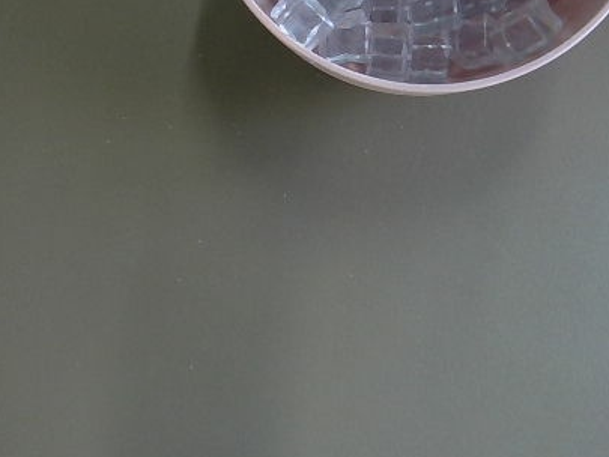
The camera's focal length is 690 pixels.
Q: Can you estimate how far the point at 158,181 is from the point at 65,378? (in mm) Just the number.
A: 120
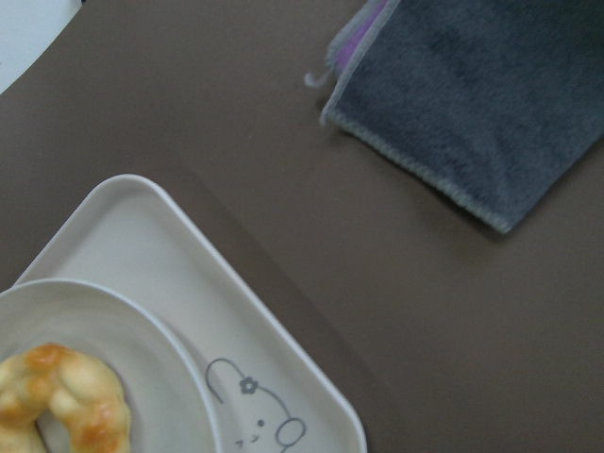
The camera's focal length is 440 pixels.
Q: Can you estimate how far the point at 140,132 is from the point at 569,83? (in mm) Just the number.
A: 253
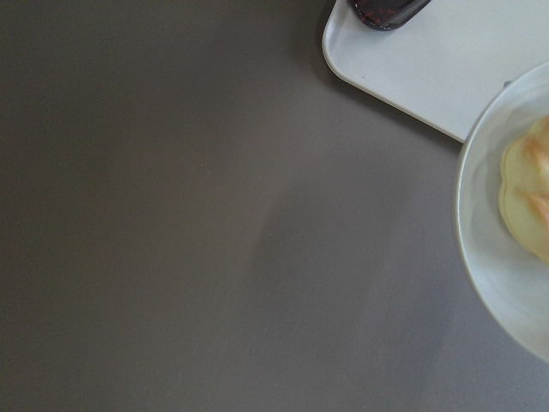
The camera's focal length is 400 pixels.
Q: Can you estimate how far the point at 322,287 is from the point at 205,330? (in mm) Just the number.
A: 105
